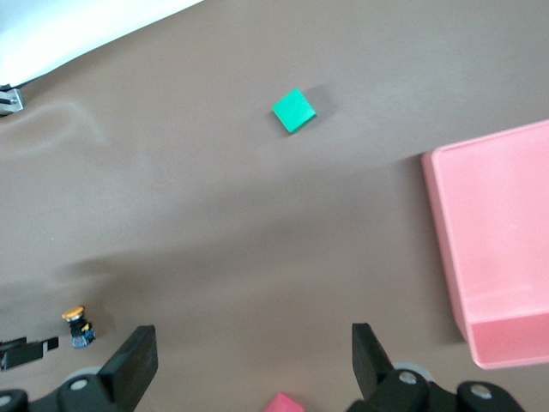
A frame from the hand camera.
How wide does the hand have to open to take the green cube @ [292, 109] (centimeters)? 4.8
